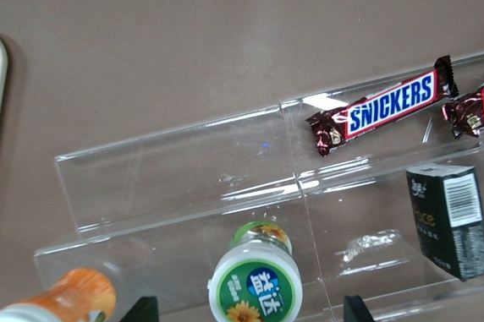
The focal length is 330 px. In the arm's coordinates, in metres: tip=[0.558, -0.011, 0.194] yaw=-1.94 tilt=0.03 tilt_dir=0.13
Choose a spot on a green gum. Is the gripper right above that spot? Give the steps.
Green gum: pixel (255, 291)
Going straight down, the gripper lands at: (258, 276)
Gap right in the image ≈ -0.002 m
Gap up in the image ≈ -0.009 m
Image right, in the arm's axes = (cos(yaw), sin(yaw)) = (cos(-1.94), sin(-1.94)) = (-0.361, -0.933)
Image up, in the arm's axes = (-sin(yaw), cos(yaw)) = (0.933, -0.361)
Move = gap right × image right + gap up × image up = -0.002 × (-0.361, -0.933) + (-0.009) × (0.933, -0.361) = (-0.008, 0.005) m
Goal = tip + move = (0.558, -0.011) + (-0.008, 0.005) = (0.550, -0.006) m
Length of the move = √((-0.008)² + 0.005²) = 0.009 m
Lined up (within 0.02 m)? 0.009 < 0.02, so yes
